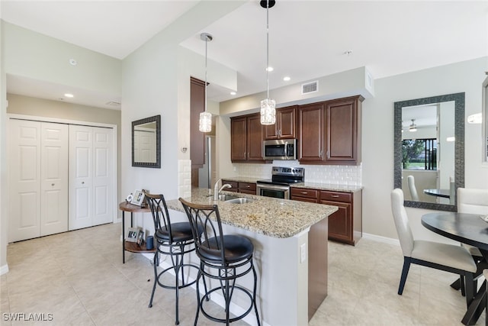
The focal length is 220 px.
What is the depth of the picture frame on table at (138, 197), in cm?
305.1
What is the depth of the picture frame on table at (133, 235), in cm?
315.7
